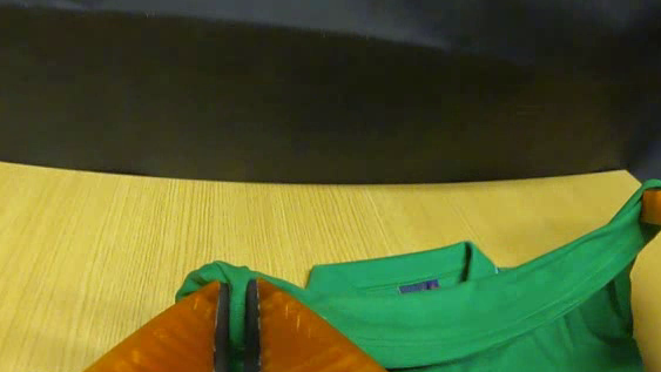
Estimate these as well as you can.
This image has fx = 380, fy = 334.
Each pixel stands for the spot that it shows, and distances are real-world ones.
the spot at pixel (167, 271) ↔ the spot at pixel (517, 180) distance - 39.1 centimeters.
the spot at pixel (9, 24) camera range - 15.6 centimeters.
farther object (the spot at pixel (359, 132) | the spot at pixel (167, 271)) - The spot at pixel (359, 132).
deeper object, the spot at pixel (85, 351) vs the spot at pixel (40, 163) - The spot at pixel (40, 163).
